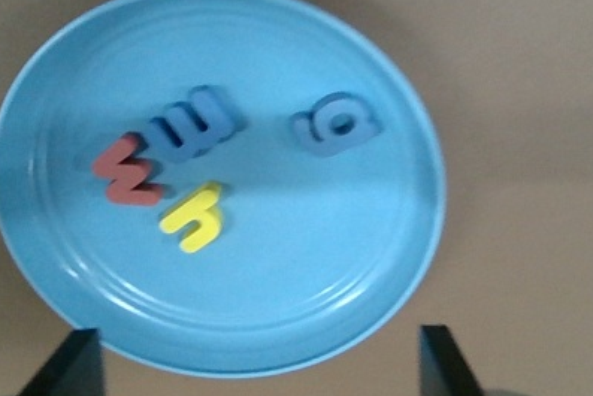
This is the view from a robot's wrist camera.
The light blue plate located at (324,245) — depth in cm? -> 28.0
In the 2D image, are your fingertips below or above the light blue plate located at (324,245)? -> below
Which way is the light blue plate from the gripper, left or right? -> right
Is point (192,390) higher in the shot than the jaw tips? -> no
